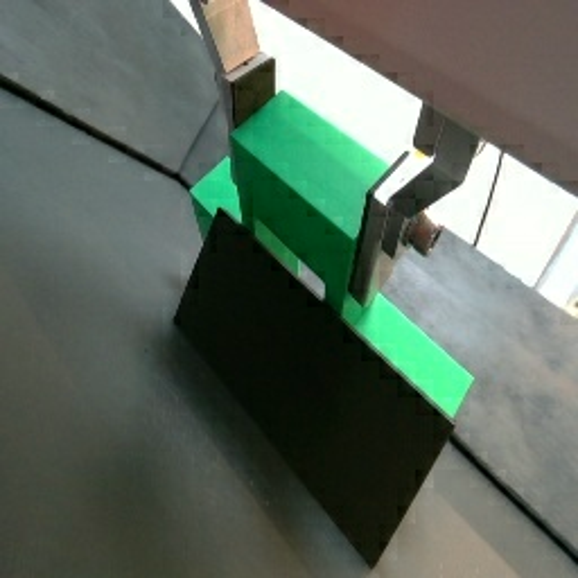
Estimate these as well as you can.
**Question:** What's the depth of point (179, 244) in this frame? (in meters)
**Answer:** ~0.275 meters

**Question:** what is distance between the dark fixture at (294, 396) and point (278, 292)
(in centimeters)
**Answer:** ~3.2 centimeters

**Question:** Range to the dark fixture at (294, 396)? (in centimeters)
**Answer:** ~14.2 centimeters

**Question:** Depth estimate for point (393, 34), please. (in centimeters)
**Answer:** ~6.6 centimeters

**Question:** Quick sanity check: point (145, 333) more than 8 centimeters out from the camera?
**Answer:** yes

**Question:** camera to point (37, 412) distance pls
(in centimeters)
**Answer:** ~9.0 centimeters

